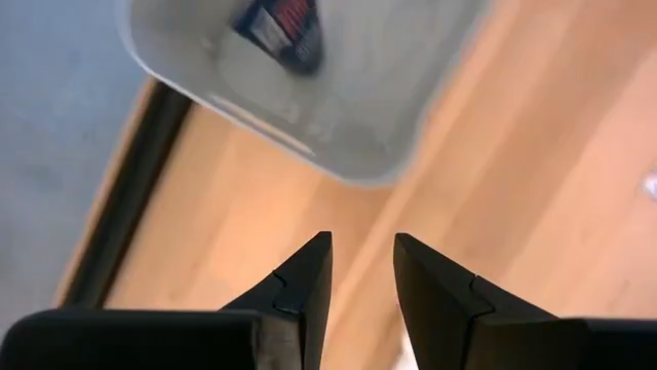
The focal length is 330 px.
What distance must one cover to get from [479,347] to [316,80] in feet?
0.61

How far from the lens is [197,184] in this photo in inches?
9.01

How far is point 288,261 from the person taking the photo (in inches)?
3.19

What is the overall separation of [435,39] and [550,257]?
16.2 cm

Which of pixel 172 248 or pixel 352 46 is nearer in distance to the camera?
pixel 352 46

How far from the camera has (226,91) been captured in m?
0.21

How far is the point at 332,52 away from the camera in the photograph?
21.0cm

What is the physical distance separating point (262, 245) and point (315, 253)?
0.502ft

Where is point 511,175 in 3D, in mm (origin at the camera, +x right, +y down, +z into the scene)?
(117, -8, 215)

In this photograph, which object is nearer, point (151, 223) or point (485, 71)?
point (485, 71)

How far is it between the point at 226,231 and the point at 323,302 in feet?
0.54

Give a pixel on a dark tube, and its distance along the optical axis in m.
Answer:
[282, 27], 0.209 m

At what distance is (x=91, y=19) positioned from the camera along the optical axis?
879mm

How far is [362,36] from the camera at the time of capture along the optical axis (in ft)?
0.68

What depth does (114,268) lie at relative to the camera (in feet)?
0.79

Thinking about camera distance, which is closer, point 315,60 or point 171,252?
point 315,60

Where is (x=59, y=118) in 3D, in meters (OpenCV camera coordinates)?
(-0.774, -0.197, 0.933)

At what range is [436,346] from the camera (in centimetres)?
7.3
